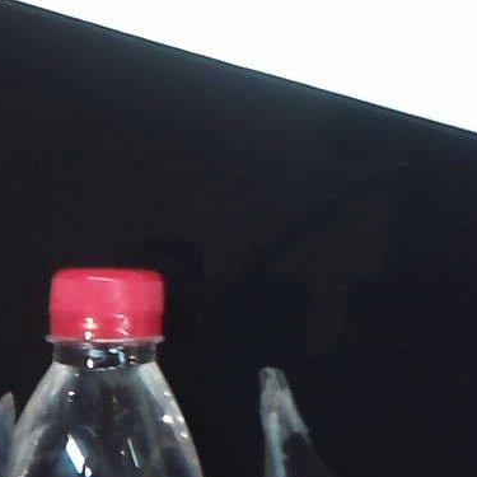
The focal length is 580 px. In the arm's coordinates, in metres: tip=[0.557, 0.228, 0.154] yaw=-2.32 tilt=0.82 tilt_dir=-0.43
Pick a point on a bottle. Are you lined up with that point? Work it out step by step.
Bottle: pixel (115, 426)
Spot straight below the gripper: (260, 368)
Offset right in the picture ≈ -0.031 m
Offset up in the picture ≈ -0.014 m
Picture right, in the arm's axes = (cos(yaw), sin(yaw)) = (cos(-2.32), sin(-2.32)) = (-0.681, -0.732)
Picture up, in the arm's axes = (-sin(yaw), cos(yaw)) = (0.732, -0.681)
Move = offset right × picture right + offset up × picture up = -0.031 × (-0.681, -0.732) + (-0.014) × (0.732, -0.681) = (0.011, 0.032) m
Goal = tip + move = (0.557, 0.228) + (0.011, 0.032) = (0.568, 0.260) m
Length of the move = √(0.011² + 0.032²) = 0.034 m
Lined up (within 0.02 m)? 0.034 ≥ 0.02, so no
